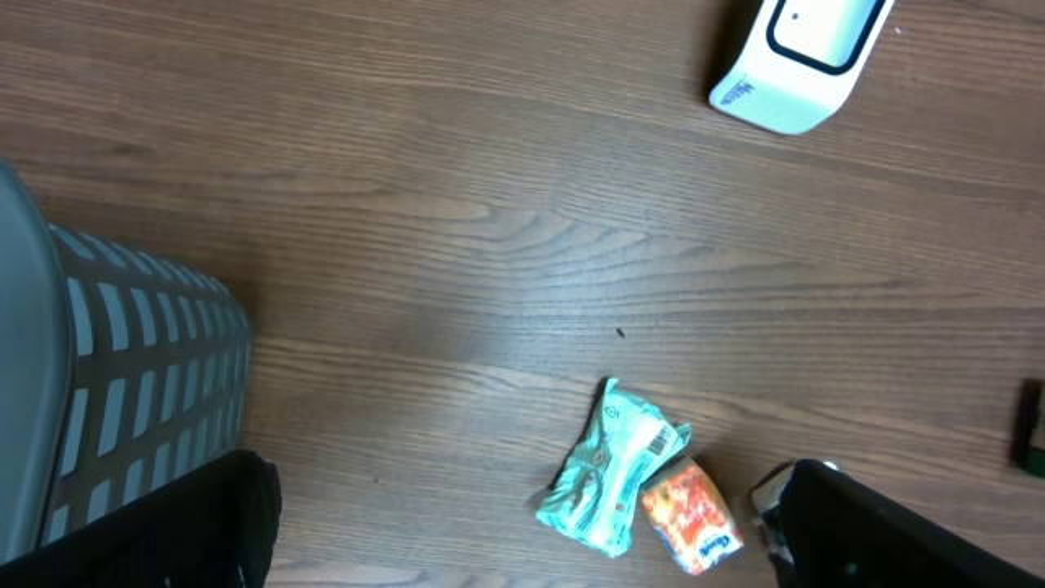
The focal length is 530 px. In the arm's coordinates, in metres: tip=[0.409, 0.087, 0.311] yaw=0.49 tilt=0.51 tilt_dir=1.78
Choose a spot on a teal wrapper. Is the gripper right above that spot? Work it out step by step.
Teal wrapper: pixel (632, 440)
Where the gripper would land: (462, 351)
Error right in the image ~ 0.125 m
Error up in the image ~ -0.065 m
Image right, in the arm's axes = (cos(yaw), sin(yaw)) = (cos(0.49), sin(0.49)) = (0.882, 0.471)
Image up, in the arm's axes = (-sin(yaw), cos(yaw)) = (-0.471, 0.882)
Move = error right * image right + error up * image up = 0.125 * (0.882, 0.471) + (-0.065) * (-0.471, 0.882) = (0.141, 0.002) m
Target = tip + move = (0.409, 0.087) + (0.141, 0.002) = (0.550, 0.089) m
Distance to move = sqrt(0.141**2 + 0.002**2) = 0.141 m
Lined up (within 0.02 m)? 0.141 >= 0.02, so no
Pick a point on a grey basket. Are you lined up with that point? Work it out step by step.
Grey basket: pixel (142, 409)
Where the gripper would land: (462, 351)
Error right in the image ~ -0.133 m
Error up in the image ~ -0.009 m
Image right, in the arm's axes = (cos(yaw), sin(yaw)) = (cos(0.49), sin(0.49)) = (0.882, 0.471)
Image up, in the arm's axes = (-sin(yaw), cos(yaw)) = (-0.471, 0.882)
Move = error right * image right + error up * image up = -0.133 * (0.882, 0.471) + (-0.009) * (-0.471, 0.882) = (-0.113, -0.071) m
Target = tip + move = (0.409, 0.087) + (-0.113, -0.071) = (0.296, 0.016) m
Distance to move = sqrt((-0.113)**2 + (-0.071)**2) = 0.133 m
Lined up (within 0.02 m)? 0.133 >= 0.02, so no
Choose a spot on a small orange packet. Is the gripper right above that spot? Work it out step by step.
Small orange packet: pixel (683, 505)
Where the gripper would land: (462, 351)
Error right in the image ~ 0.166 m
Error up in the image ~ -0.116 m
Image right, in the arm's axes = (cos(yaw), sin(yaw)) = (cos(0.49), sin(0.49)) = (0.882, 0.471)
Image up, in the arm's axes = (-sin(yaw), cos(yaw)) = (-0.471, 0.882)
Move = error right * image right + error up * image up = 0.166 * (0.882, 0.471) + (-0.116) * (-0.471, 0.882) = (0.201, -0.024) m
Target = tip + move = (0.409, 0.087) + (0.201, -0.024) = (0.610, 0.063) m
Distance to move = sqrt(0.201**2 + (-0.024)**2) = 0.202 m
Lined up (within 0.02 m)? 0.202 >= 0.02, so no
